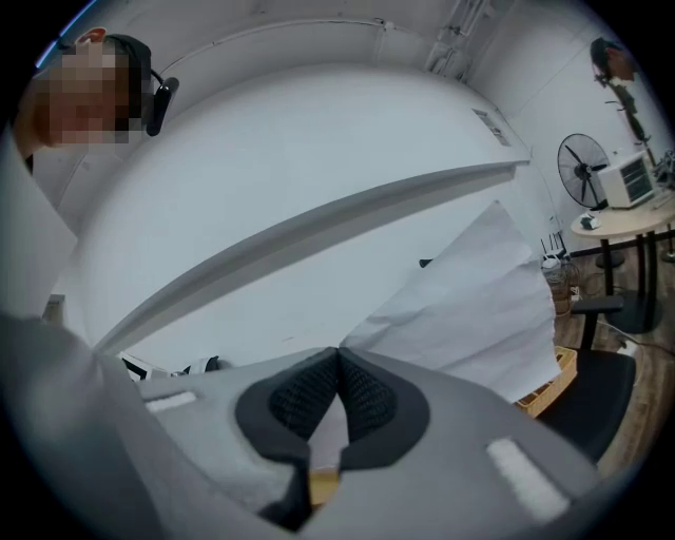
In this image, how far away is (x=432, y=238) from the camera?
0.931 meters

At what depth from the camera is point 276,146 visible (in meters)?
0.737

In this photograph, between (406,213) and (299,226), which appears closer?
(299,226)

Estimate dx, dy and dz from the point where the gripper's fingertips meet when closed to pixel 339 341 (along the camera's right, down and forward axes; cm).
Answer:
(0.8, 33.6, 70.7)

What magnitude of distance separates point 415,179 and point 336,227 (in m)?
0.559

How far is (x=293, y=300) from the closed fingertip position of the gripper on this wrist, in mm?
760

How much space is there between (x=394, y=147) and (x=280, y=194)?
2.439 ft

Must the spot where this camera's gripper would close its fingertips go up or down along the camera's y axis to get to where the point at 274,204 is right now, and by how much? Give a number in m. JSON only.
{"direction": "up", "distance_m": 0.361}

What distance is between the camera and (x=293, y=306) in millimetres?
817

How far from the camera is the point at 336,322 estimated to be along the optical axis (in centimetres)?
82.6

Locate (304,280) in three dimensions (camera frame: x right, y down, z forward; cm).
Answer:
(-18.5, 6.0, 83.7)

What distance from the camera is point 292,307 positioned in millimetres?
816

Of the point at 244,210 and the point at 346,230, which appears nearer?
the point at 244,210

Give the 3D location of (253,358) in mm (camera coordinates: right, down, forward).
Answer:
(-479, 502, 765)

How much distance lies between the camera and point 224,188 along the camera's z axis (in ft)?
2.238

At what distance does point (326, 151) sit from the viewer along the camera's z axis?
758 mm

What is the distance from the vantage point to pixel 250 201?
0.686m

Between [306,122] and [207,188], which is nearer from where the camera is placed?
[207,188]

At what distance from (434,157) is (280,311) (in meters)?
1.342

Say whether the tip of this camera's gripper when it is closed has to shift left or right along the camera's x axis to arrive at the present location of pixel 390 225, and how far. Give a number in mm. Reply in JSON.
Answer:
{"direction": "right", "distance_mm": 318}

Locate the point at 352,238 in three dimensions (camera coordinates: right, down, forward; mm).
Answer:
(78, -169, 883)

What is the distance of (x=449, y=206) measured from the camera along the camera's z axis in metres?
0.981

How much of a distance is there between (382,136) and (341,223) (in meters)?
0.628

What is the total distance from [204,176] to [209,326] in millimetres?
877

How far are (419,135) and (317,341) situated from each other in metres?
1.480
